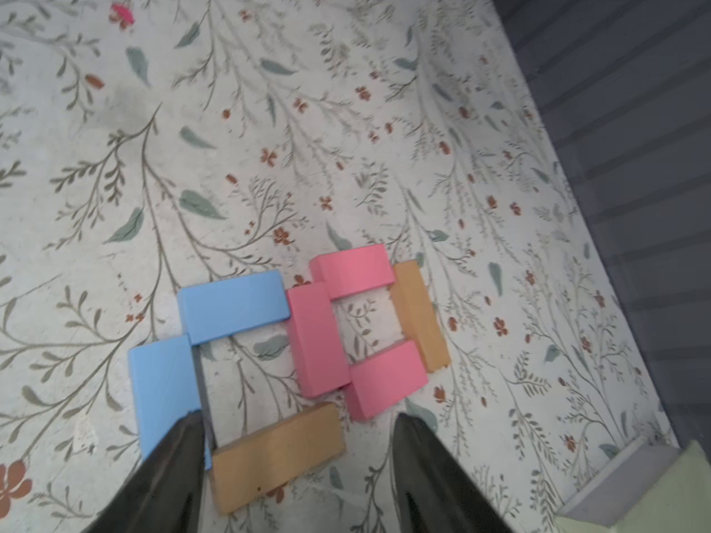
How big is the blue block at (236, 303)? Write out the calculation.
Actual size ≈ 6.2 cm
Edge pixels: (181, 318), (284, 291)
Size in pixels = √((284 − 181)² + (318 − 291)²) = 106 px
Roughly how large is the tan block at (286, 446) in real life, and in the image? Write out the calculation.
Actual size ≈ 7.6 cm
Edge pixels: (212, 487), (339, 419)
Size in pixels = √((339 − 212)² + (487 − 419)²) = 144 px
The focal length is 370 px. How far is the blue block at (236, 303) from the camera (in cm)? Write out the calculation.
Depth = focal length × actual size / size in pixels = 370 × 6.2 / 106 = 21.6 cm
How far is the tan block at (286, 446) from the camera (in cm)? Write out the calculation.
Depth = focal length × actual size / size in pixels = 370 × 7.6 / 144 = 19.5 cm
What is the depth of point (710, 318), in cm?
43.2
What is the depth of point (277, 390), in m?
0.225
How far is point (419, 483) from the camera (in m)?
0.081
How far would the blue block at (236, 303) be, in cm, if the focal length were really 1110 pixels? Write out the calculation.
Depth = focal length × actual size / size in pixels = 1110 × 6.2 / 106 = 64.9 cm
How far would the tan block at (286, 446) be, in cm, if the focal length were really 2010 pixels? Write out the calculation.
Depth = focal length × actual size / size in pixels = 2010 × 7.6 / 144 = 106.1 cm
